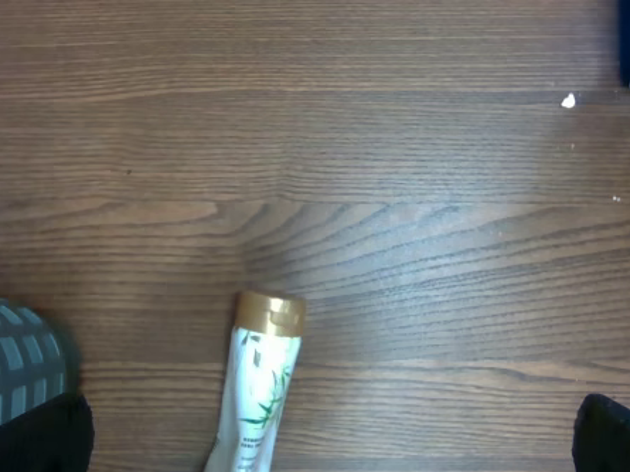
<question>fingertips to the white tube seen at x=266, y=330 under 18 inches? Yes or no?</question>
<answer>Yes.</answer>
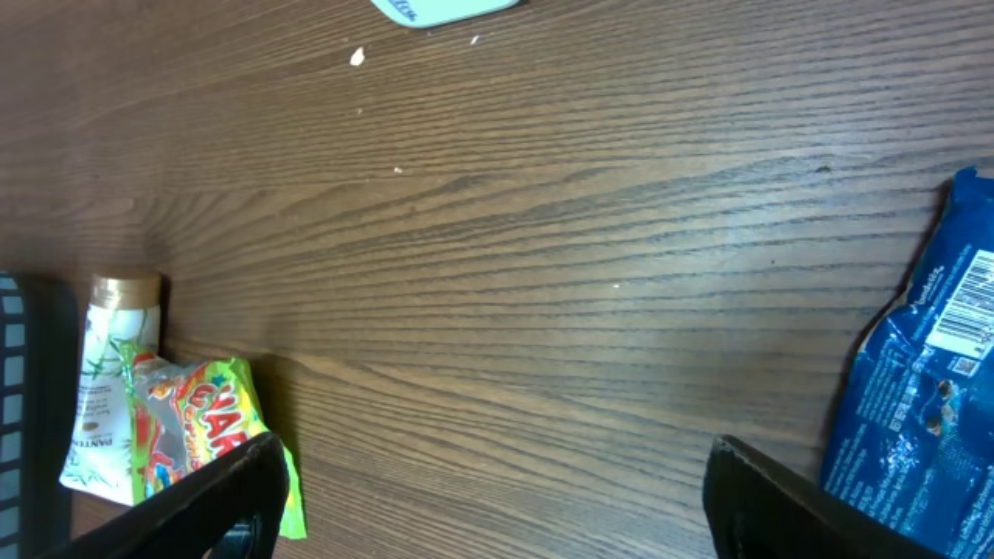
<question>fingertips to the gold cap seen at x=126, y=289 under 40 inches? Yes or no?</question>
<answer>Yes.</answer>
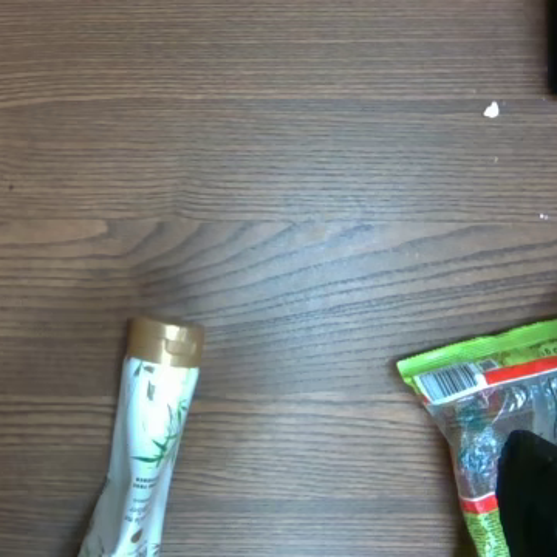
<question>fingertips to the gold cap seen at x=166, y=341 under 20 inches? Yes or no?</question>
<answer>Yes.</answer>
